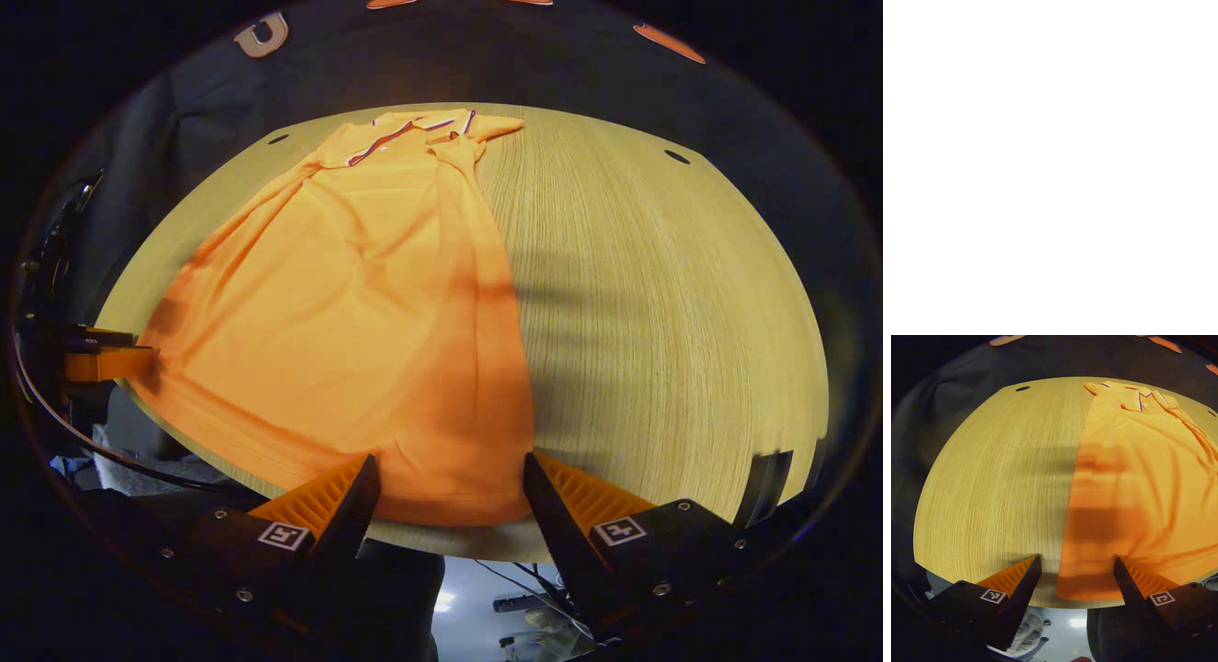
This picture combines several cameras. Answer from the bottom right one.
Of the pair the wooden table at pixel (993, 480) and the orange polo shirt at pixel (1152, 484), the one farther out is the wooden table.
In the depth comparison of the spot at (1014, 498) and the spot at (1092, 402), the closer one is the spot at (1014, 498).
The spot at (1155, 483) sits 15.1 centimeters from the camera.
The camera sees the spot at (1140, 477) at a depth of 15.9 centimeters.
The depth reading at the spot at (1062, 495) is 16.7 centimeters.
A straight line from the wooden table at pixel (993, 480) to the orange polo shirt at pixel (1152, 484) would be 21.3 centimeters long.
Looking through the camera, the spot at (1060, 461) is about 18.8 centimeters away.
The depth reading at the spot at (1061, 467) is 18.4 centimeters.
